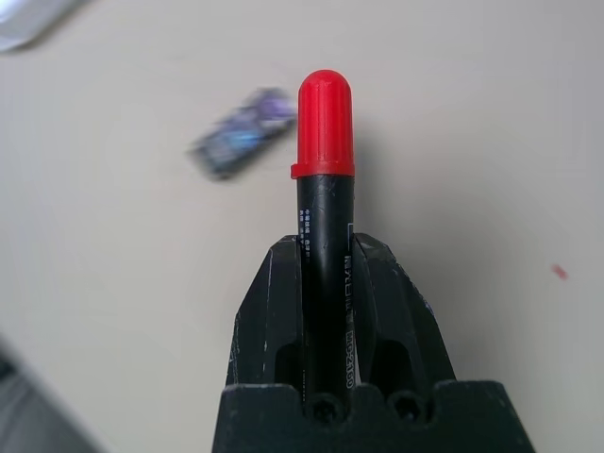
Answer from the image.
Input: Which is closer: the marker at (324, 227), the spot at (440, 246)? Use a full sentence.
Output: In this photo, of the marker at (324, 227) and the spot at (440, 246), the one closer to the camera is the marker at (324, 227).
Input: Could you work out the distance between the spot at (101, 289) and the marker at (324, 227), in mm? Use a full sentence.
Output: The 3D distance between the spot at (101, 289) and the marker at (324, 227) comes to 113 mm.
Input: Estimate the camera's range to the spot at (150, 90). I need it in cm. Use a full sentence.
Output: The distance from the camera to the spot at (150, 90) is 16.8 cm.
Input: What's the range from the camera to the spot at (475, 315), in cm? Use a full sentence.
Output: The estimated depth of the spot at (475, 315) from the camera is 16.9 cm.
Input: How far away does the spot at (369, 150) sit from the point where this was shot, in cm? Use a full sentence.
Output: The depth of the spot at (369, 150) is 17.0 cm.
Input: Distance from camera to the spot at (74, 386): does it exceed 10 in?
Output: No.
